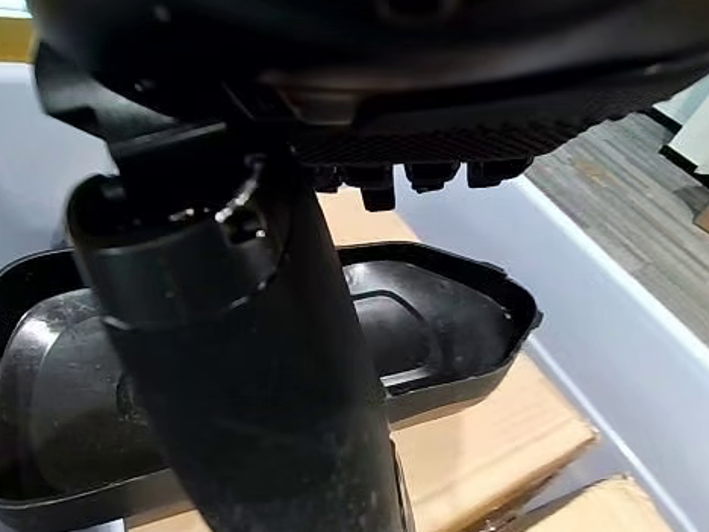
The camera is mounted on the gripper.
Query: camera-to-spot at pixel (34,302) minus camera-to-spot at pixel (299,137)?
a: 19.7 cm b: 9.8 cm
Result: a: 19.7 cm
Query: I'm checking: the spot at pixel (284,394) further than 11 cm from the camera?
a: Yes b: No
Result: b: No
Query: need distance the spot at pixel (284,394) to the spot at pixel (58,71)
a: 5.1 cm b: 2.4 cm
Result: a: 5.1 cm
